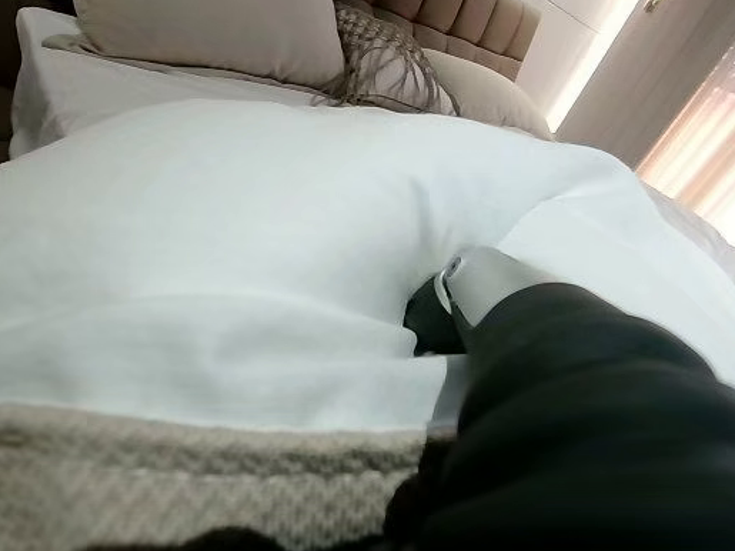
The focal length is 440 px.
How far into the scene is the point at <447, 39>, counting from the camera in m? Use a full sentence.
In this image, the depth of the point at <447, 39> is roughly 1.53 m.
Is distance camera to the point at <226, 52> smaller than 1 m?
Yes.
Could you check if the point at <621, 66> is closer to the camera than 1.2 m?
No.
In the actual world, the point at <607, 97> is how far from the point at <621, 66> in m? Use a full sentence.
The point at <607, 97> and the point at <621, 66> are 0.15 m apart.
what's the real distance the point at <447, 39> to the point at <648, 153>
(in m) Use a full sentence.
distance from the point at <447, 39> to the point at <648, 153> is roughly 1.49 m
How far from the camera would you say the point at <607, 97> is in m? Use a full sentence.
The point at <607, 97> has a depth from the camera of 2.28 m.
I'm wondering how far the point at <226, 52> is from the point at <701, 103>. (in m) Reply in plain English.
Straight-line distance, the point at <701, 103> to the point at <226, 52>: 2.35 m.
